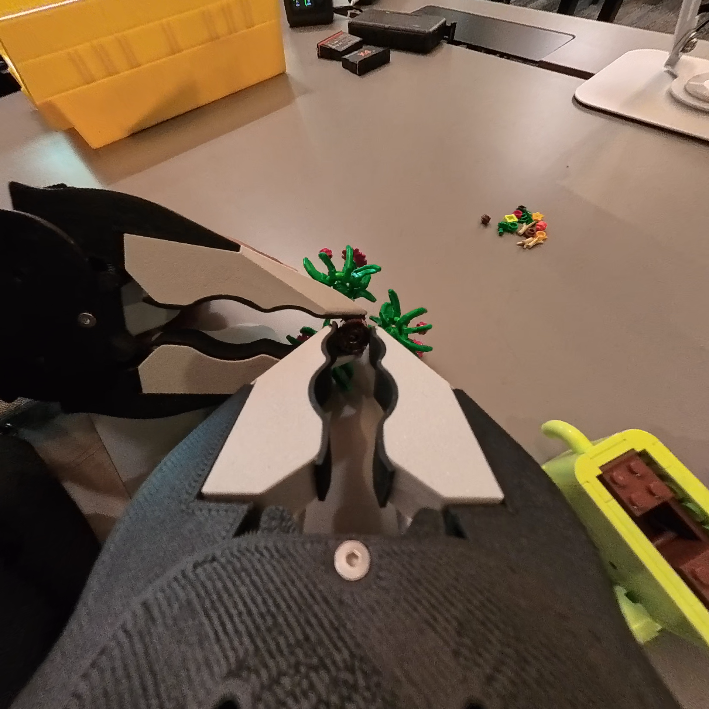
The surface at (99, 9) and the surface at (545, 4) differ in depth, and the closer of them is the surface at (99, 9).
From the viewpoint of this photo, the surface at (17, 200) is 10.0 cm away.
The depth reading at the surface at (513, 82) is 35.4 cm.
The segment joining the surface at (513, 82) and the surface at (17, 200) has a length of 47.9 cm.
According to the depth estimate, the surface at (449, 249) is 23.0 cm from the camera.
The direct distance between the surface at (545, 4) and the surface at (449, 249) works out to 366.0 cm.
